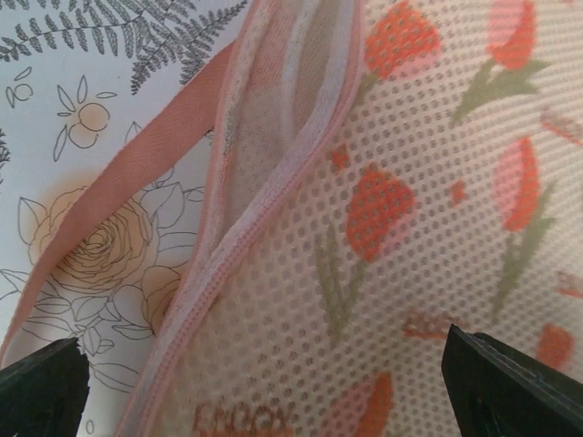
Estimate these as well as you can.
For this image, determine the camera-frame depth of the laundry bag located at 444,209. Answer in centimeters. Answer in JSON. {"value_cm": 10.5}
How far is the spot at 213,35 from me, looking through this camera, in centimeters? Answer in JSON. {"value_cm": 15.5}
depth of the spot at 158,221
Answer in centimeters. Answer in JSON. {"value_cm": 14.0}
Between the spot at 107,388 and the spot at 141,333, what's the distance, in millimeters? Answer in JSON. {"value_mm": 21}
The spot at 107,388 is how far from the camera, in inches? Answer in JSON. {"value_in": 5.1}
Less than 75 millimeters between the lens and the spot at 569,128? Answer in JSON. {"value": false}
